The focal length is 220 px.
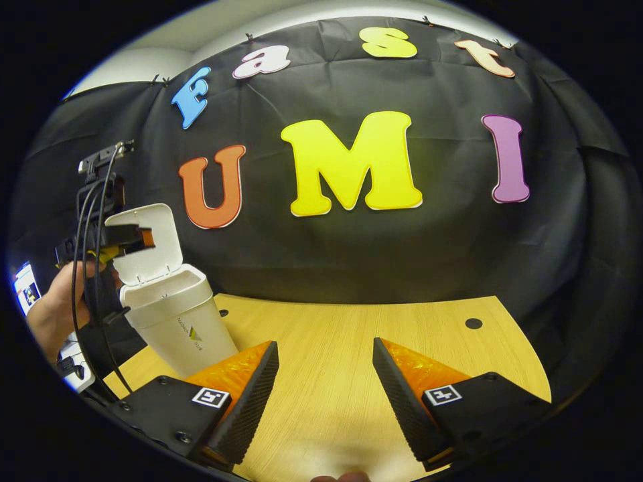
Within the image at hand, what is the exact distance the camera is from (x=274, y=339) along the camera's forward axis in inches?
21.46

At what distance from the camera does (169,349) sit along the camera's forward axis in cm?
29.7

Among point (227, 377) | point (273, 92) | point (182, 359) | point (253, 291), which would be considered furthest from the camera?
point (253, 291)

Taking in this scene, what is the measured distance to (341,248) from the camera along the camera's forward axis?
0.607 m

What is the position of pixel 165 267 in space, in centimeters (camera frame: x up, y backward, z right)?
(-7.9, -47.5, -43.6)

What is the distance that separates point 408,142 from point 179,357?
0.789 m

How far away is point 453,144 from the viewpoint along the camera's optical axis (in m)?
0.434

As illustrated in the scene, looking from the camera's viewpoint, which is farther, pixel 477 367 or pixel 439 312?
pixel 439 312

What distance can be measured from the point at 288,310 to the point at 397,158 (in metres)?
0.633

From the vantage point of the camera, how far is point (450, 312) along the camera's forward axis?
1.834ft

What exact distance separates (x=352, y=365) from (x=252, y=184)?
0.633 metres

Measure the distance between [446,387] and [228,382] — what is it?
0.355 feet

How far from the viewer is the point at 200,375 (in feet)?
0.269

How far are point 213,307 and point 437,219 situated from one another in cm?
59.2

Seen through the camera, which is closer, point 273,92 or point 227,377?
point 227,377

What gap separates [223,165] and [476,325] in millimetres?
979

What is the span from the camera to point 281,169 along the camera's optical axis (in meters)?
0.577

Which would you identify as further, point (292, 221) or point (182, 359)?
point (292, 221)

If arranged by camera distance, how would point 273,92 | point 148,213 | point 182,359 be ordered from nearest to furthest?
point 182,359
point 148,213
point 273,92

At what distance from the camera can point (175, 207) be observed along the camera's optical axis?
67.0 centimetres

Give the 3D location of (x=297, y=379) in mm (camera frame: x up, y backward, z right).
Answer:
(-364, -398, -59)

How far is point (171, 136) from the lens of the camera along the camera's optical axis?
1.911 ft

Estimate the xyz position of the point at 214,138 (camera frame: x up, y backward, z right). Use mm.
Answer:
(403, -595, -370)
